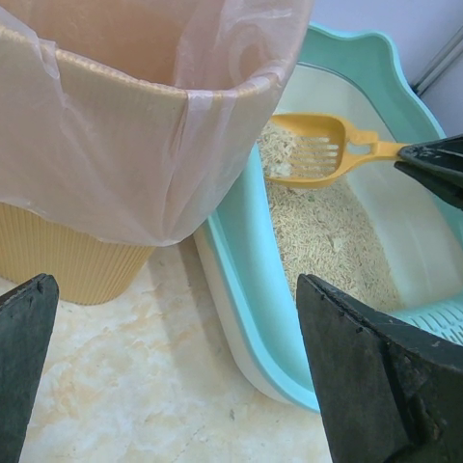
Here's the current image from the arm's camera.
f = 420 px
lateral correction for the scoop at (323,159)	right
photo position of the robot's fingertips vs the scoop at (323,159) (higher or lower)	lower
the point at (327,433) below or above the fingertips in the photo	below
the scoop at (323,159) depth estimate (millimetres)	485
